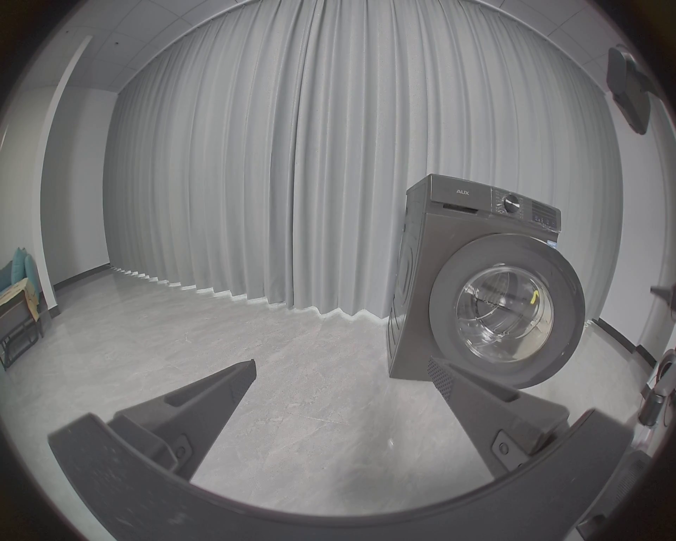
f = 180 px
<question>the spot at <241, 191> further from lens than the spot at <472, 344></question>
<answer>yep</answer>
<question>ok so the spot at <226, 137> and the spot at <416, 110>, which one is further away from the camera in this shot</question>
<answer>spot at <226, 137></answer>
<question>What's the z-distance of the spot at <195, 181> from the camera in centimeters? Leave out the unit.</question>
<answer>111.3</answer>
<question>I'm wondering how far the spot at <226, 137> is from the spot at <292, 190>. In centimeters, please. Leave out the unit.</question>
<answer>67.0</answer>
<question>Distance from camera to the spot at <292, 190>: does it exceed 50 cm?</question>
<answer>yep</answer>
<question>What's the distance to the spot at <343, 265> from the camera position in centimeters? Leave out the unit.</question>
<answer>118.7</answer>
